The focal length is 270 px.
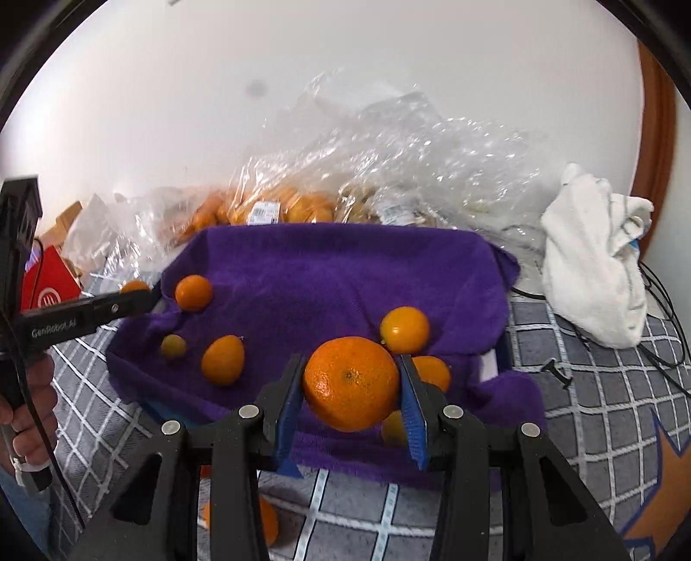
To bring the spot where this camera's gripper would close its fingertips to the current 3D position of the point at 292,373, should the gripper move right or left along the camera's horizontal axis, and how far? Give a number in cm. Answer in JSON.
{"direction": "left", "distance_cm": 2.3}

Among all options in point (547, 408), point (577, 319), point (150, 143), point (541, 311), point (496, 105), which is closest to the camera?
point (547, 408)

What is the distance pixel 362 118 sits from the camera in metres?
0.306

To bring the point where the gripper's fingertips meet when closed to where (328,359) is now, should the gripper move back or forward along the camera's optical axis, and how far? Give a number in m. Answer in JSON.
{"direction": "back", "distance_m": 0.028}

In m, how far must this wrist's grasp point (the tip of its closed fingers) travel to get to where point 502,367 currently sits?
0.098

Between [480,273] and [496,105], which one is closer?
[480,273]

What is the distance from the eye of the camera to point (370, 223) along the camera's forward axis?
28.8 centimetres

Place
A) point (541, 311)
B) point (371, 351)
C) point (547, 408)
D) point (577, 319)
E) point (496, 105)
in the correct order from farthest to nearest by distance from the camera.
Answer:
point (496, 105)
point (541, 311)
point (577, 319)
point (547, 408)
point (371, 351)

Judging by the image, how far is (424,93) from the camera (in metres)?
0.280

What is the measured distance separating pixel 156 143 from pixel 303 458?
61.9 centimetres

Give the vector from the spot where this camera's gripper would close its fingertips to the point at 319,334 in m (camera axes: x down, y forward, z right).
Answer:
(-0.004, 0.079, -0.026)

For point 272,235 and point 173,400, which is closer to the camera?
point 173,400

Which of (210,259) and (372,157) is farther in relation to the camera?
(372,157)

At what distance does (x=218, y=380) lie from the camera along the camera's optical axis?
6.48 inches

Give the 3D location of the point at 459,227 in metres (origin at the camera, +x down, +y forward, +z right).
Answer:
(-0.074, 0.271, 0.120)

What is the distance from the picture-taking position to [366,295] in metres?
0.233

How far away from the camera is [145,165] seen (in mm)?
418

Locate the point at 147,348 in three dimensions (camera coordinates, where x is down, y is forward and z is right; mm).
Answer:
(53, 202, -201)

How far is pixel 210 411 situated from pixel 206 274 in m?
0.200

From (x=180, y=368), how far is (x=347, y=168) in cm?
31.2

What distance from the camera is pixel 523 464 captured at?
4.9cm

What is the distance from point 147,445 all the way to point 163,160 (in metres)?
0.593

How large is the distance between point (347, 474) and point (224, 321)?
0.561 ft

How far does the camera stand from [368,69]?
270 mm

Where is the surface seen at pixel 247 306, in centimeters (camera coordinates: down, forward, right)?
(1.2, 23.9, -9.8)

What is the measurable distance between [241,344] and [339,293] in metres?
0.097

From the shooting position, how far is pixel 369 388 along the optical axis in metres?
0.093
